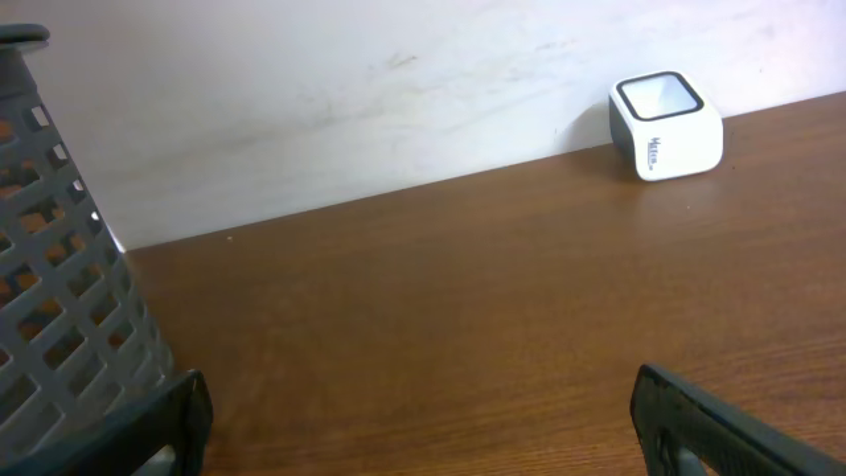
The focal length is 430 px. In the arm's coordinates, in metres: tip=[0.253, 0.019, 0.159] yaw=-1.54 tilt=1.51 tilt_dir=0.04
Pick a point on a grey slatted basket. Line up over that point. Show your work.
Grey slatted basket: pixel (66, 311)
Spot straight below the gripper: below the image
Gap right in the image ≈ -0.224 m
Gap up in the image ≈ 0.130 m
Image right, in the arm's axes = (cos(yaw), sin(yaw)) = (cos(-1.54), sin(-1.54)) = (0.031, -1.000)
Image up, in the arm's axes = (-sin(yaw), cos(yaw)) = (1.000, 0.031)
Move = gap right × image right + gap up × image up = -0.224 × (0.031, -1.000) + 0.130 × (1.000, 0.031) = (0.123, 0.228) m
New position = tip + move = (0.253, 0.019) + (0.123, 0.228) = (0.376, 0.247) m
Distance to move = √(0.123² + 0.228²) = 0.259 m
Already lined up (within 0.02 m)? 0.259 ≥ 0.02, so no
